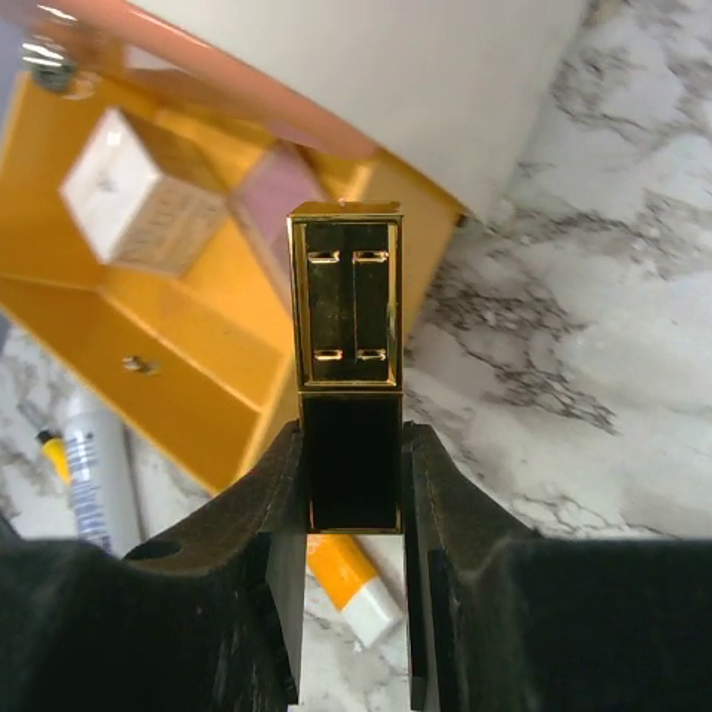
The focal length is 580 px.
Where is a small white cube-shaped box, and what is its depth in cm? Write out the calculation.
Pixel: (144, 196)
Edge pixels: (77, 161), (208, 237)
Span in the image = √((208 - 77)² + (237 - 161)²) = 151 px
Physical span ≈ 7.3 cm
Distance from the camera = focal length × physical span / span in the image = 580 × 7.3 / 151 = 28.0 cm
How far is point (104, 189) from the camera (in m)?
0.280
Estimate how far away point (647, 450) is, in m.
0.289
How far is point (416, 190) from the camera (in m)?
0.201
